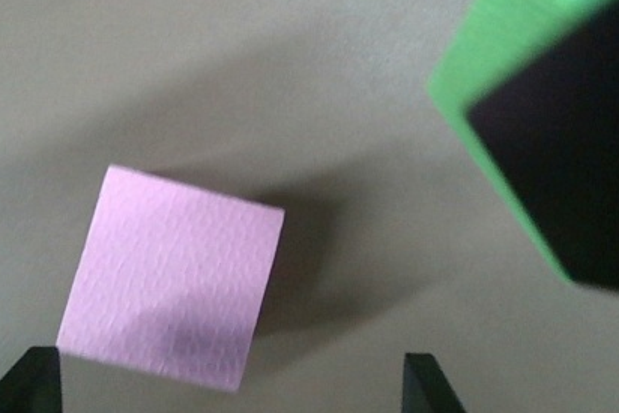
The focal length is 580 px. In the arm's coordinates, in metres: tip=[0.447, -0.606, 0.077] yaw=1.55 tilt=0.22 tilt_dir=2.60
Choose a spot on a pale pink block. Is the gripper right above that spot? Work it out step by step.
Pale pink block: at (179, 256)
Spot straight below the gripper: (230, 366)
Error right in the picture ≈ -0.016 m
Error up in the picture ≈ 0.034 m
Picture right, in the arm's axes = (cos(yaw), sin(yaw)) = (cos(1.55), sin(1.55)) = (0.021, 1.000)
Picture up, in the arm's axes = (-sin(yaw), cos(yaw)) = (-1.000, 0.021)
Move = error right × picture right + error up × picture up = -0.016 × (0.021, 1.000) + 0.034 × (-1.000, 0.021) = (-0.034, -0.015) m
Target = tip + move = (0.447, -0.606) + (-0.034, -0.015) = (0.413, -0.621) m
Distance to move = √((-0.034)² + (-0.015)²) = 0.037 m
Lined up (within 0.02 m)? 0.037 ≥ 0.02, so no
